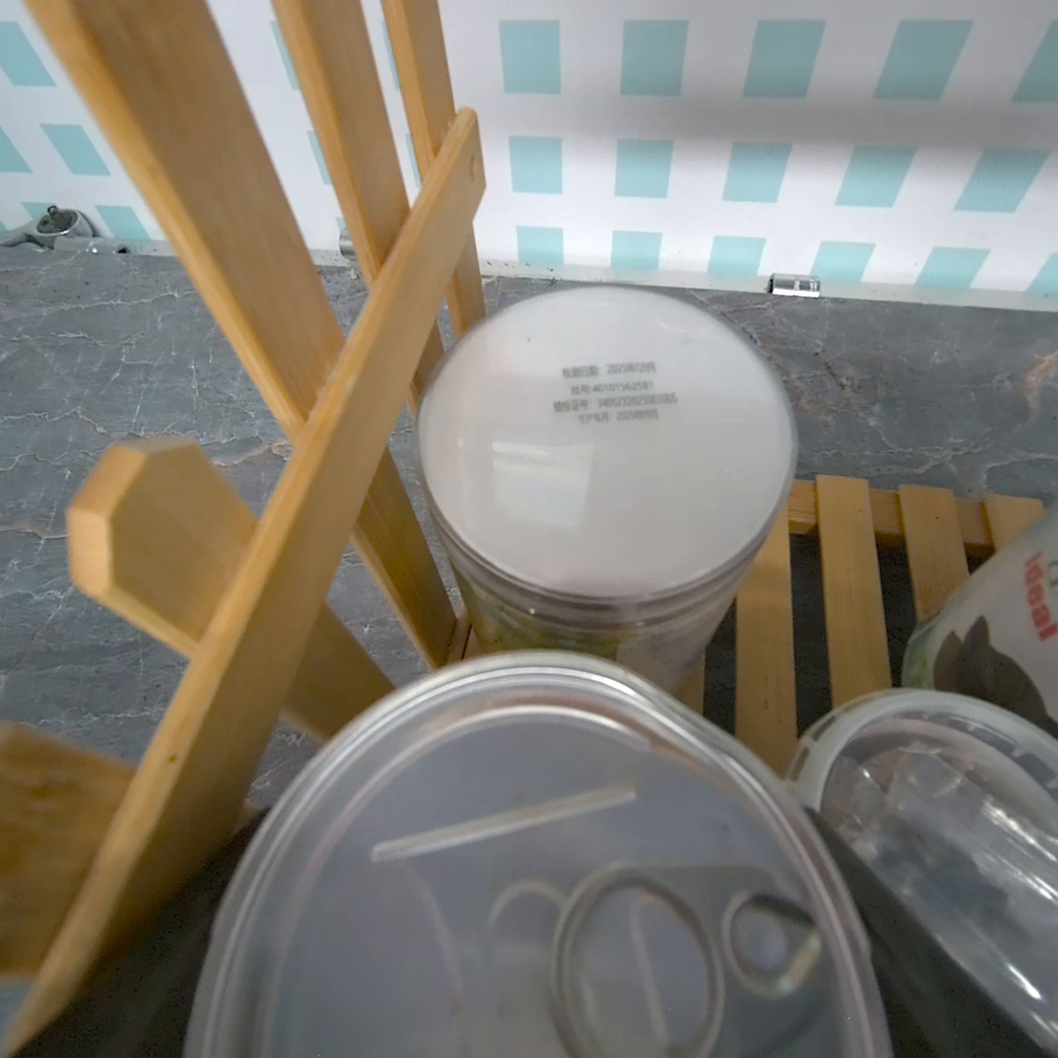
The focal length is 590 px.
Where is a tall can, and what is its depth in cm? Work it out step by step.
Location: (603, 416)
Edge pixels: (417, 435), (777, 516)
Size in pixels = √((777 - 417)² + (516 - 435)²) = 369 px
Physical size ≈ 7.9 cm
Depth = focal length · physical size / size in pixels = 590 · 7.9 / 369 = 12.6 cm
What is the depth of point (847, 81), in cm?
27.9
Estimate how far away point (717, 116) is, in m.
0.299
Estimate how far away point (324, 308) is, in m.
0.099
